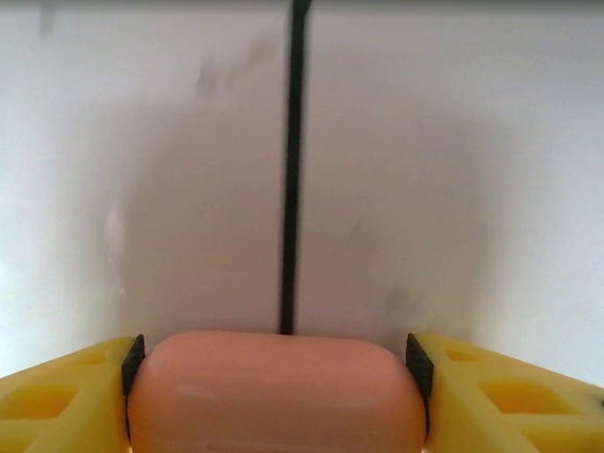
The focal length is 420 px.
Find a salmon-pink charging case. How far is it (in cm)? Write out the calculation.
Location: (214, 392)
Endpoints: (132, 392), (417, 392)
Span in pixels = 417 - 132 = 285 px
Actual span ≈ 5.4 cm
Distance from the camera = focal length · actual span / span in pixels = 420 · 5.4 / 285 = 8.0 cm
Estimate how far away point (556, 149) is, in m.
0.084
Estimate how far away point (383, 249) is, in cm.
9.2
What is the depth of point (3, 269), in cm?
10.0
